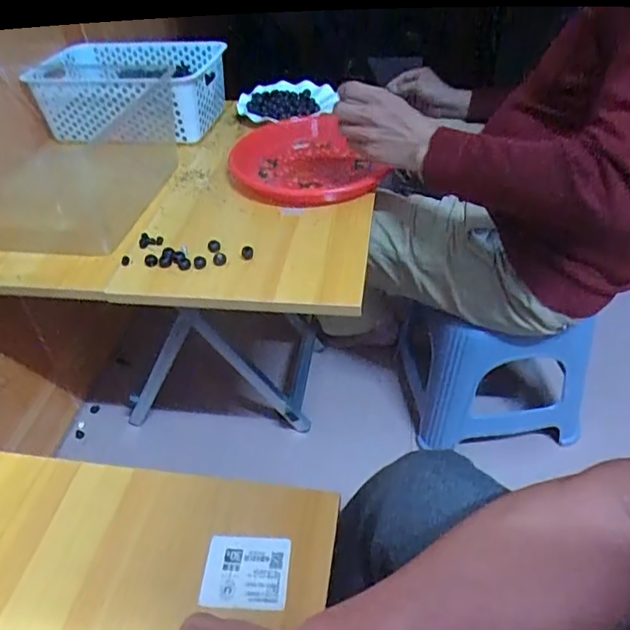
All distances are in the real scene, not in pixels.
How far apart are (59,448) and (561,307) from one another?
94.8cm

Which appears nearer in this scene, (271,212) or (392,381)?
(271,212)

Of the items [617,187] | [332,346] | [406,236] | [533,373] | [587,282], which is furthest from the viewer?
[332,346]

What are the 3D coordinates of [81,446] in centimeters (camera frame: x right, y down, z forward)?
(-46.4, 26.1, 106.9)

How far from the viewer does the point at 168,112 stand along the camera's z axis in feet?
2.80

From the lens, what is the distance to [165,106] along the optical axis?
0.85 metres

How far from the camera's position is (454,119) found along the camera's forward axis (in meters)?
1.01

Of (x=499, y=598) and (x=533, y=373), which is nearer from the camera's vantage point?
(x=499, y=598)

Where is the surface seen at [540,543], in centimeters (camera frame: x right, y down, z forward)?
(13.6, 13.8, 32.5)

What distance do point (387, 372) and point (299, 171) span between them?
48.8 centimetres

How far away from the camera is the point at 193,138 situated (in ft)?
2.95

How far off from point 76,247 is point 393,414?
66.1 centimetres

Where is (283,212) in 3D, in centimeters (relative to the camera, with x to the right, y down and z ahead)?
(-4.2, -13.7, 71.9)

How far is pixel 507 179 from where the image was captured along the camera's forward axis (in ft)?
2.18

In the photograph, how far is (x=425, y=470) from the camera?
0.42 m

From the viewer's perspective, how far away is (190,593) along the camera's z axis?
371 mm

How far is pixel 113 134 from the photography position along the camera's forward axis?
90.2 cm

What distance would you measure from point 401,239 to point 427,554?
529mm

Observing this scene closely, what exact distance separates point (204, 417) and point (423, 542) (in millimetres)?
780

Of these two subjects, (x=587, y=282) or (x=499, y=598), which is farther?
(x=587, y=282)

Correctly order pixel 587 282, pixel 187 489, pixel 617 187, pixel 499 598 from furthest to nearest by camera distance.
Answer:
pixel 587 282, pixel 617 187, pixel 187 489, pixel 499 598

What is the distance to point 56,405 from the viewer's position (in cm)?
108.6

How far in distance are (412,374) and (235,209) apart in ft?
1.55
